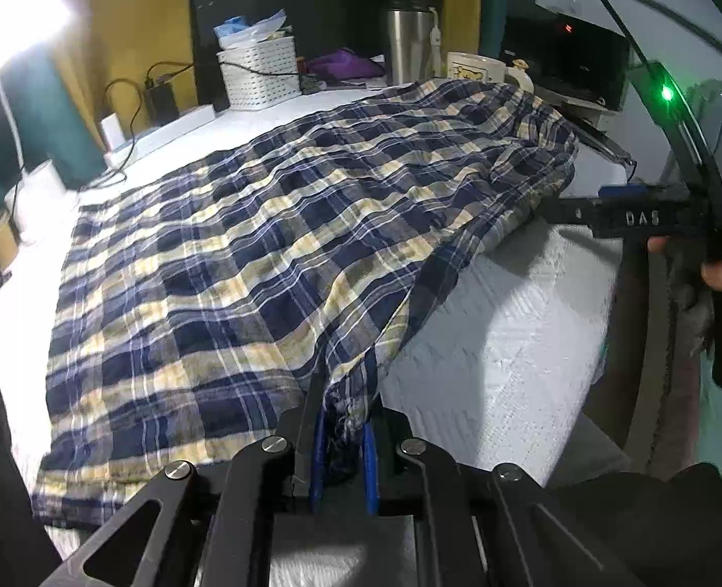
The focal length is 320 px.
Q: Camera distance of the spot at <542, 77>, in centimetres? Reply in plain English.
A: Looking through the camera, the spot at <542, 77> is about 98.8 centimetres away.
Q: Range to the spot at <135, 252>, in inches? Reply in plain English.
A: The spot at <135, 252> lies at roughly 6.8 inches from the camera.
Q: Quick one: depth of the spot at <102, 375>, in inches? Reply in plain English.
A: Looking through the camera, the spot at <102, 375> is about 4.5 inches away.
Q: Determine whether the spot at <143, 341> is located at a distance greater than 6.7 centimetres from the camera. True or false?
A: True.
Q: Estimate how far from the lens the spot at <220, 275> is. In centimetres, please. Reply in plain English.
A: In this image, the depth of the spot at <220, 275> is roughly 15.6 centimetres.
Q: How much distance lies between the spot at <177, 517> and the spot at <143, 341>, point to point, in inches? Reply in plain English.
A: The distance from the spot at <177, 517> to the spot at <143, 341> is 4.5 inches.
